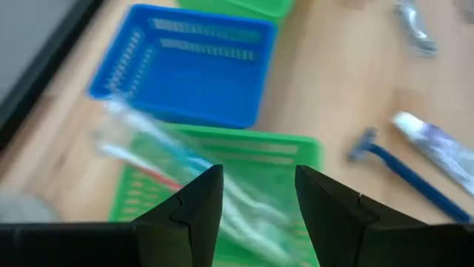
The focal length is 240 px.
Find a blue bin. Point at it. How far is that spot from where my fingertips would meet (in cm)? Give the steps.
Where the fingertips would meet: at (261, 177), depth ≈ 11.0 cm
Blue bin: at (187, 61), depth ≈ 28.2 cm
Forward = object depth - fingertip depth = 28.2 - 11.0 = 17.2 cm
Right of the fingertips ≈ -7.1 cm
Down from the fingertips ≈ -10.6 cm
Straight-line distance = sqrt(forward^2 + right^2 + down^2) = sqrt(17.2^2 + (-7.1)^2 + (-10.6)^2) = 21.4 cm
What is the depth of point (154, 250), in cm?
4.2
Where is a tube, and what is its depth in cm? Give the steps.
Pixel: (448, 154)
Opposite edges: (430, 160), (450, 137)
Apparent span = sqrt((450 - 430)^2 + (160 - 137)^2) = 30 px
Physical span ≈ 2.7 cm
Distance from the camera = focal length * physical span / apparent span = 240 * 2.7 / 30 = 21.6 cm
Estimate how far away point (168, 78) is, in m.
0.275
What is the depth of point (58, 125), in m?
0.264
